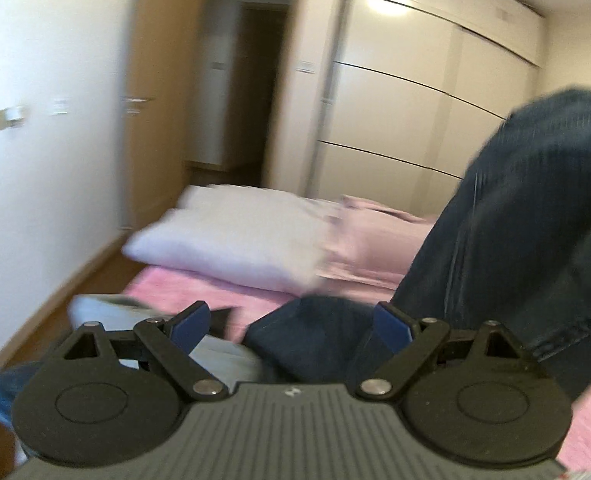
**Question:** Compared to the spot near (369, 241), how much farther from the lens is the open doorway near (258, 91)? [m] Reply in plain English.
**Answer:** The open doorway near (258, 91) sits 2.78m further back.

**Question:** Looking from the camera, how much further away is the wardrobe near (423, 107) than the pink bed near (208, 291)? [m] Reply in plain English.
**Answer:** Just about 1.06m.

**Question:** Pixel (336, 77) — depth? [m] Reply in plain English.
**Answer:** Roughly 1.94m from the viewpoint.

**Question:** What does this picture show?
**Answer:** A black gripper with a dark denim garment in front of it, over a pink bed with pillows in a bedroom with a wardrobe and an open door.

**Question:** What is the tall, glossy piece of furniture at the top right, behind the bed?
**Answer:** A cream wardrobe

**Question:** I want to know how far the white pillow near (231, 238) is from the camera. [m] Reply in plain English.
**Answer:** 0.94m, roughly.

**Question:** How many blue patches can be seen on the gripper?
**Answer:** There are two blue patches on the gripper.

